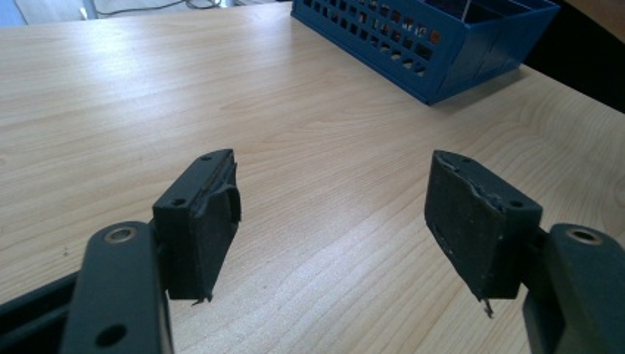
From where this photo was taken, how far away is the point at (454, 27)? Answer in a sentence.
The point at (454, 27) sits 0.303 meters from the camera.
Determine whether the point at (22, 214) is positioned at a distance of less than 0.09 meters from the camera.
no
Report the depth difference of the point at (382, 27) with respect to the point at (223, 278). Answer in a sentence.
The offset in depth of the point at (382, 27) relative to the point at (223, 278) is 0.185 meters.
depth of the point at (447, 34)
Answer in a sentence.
The distance from the camera to the point at (447, 34) is 0.311 meters.
